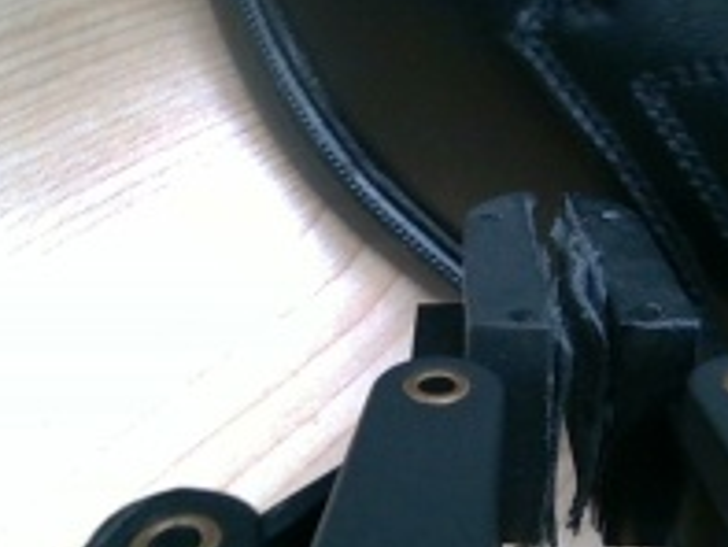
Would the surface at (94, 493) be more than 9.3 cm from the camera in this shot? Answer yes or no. Yes
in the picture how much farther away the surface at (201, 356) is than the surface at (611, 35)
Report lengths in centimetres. Around 4.0 cm, I think.
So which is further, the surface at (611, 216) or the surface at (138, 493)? The surface at (138, 493) lies farther out.
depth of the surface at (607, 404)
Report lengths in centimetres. It's 8.0 cm away.
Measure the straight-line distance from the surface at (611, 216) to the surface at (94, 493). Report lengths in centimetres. approx 9.2 cm
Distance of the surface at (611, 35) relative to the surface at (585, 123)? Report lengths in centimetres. 1.9 cm or so.
